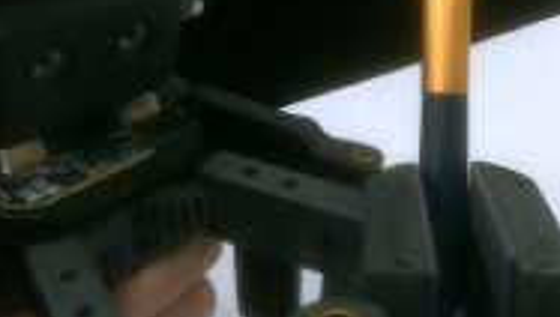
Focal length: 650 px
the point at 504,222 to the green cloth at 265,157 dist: not found
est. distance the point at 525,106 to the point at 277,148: 9.9 inches
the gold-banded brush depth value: 3.4 inches
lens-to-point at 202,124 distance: 7.0 inches
